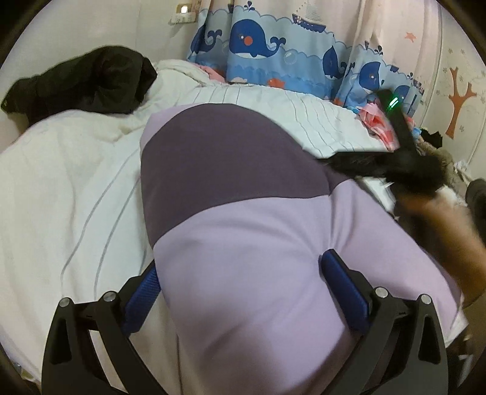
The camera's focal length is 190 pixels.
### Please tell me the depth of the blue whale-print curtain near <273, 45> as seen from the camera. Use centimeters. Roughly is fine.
The camera is 73 cm from the blue whale-print curtain near <273, 45>.

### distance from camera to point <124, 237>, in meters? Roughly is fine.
I'd say 0.21 m.

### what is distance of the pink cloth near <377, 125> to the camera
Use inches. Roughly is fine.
It's 27 in away.

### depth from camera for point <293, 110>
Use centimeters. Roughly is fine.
I'd estimate 71 cm.

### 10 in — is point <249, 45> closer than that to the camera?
No

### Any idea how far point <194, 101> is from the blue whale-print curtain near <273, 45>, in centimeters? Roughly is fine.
59 cm or so.

